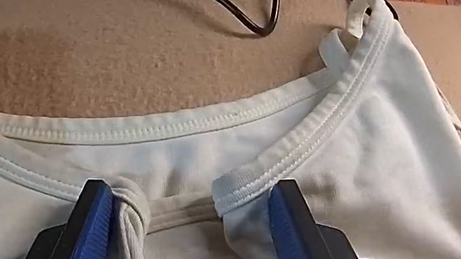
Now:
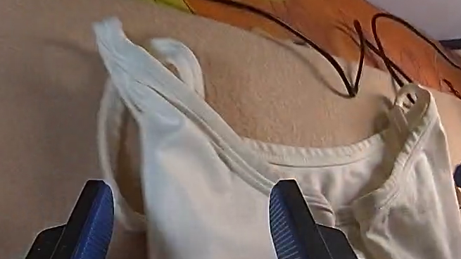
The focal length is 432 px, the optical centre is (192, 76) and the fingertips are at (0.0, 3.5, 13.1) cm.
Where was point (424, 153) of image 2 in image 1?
[379, 89]
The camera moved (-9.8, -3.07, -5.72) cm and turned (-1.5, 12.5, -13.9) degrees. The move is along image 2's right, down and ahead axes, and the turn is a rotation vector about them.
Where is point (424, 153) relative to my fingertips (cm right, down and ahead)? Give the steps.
Same point in image 1: (379, 89)
Lens distortion: too large to triangulate
Depth by eye ≈ 20.9 cm
Right of the camera ≈ 12.7 cm
Down from the camera ≈ 4.2 cm
From the fingertips = (right, down, depth) - fingertips = (12.7, 4.2, 20.9) - (0.0, 3.5, 13.1) = (12.7, 0.7, 7.8) cm
If I closed now, would that point be between the fingertips? no
